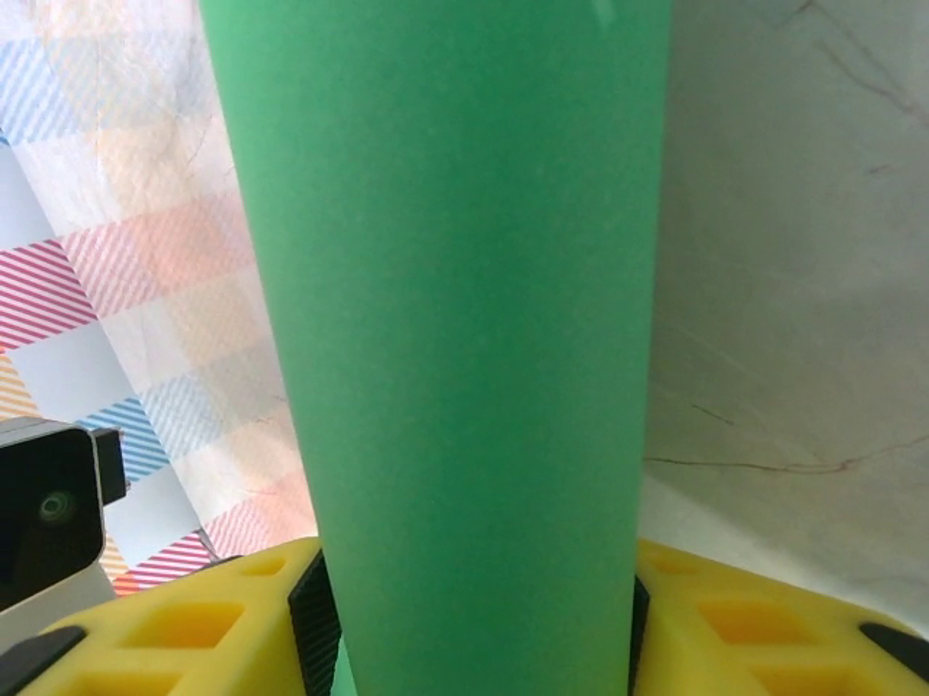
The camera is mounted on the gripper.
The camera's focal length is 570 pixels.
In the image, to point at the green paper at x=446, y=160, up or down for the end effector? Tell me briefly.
Shift up, then it points at the green paper at x=446, y=160.
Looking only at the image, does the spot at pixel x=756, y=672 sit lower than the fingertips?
Yes.
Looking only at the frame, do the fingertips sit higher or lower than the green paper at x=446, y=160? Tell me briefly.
The fingertips are lower in the frame.
